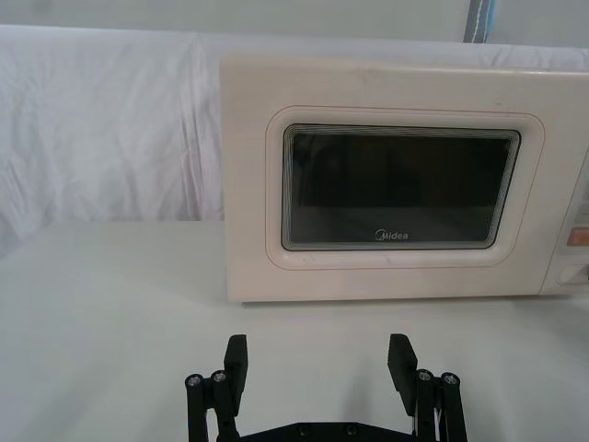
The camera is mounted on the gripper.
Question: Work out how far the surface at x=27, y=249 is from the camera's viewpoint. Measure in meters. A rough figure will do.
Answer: 0.52 meters

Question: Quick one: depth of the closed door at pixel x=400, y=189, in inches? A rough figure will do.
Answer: 14 inches

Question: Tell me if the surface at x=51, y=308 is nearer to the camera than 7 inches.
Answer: nope

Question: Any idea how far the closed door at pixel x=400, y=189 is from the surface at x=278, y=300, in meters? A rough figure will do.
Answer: 0.17 meters

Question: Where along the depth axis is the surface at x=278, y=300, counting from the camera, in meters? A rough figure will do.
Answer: 0.39 meters

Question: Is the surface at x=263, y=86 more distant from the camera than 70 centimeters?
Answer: nope

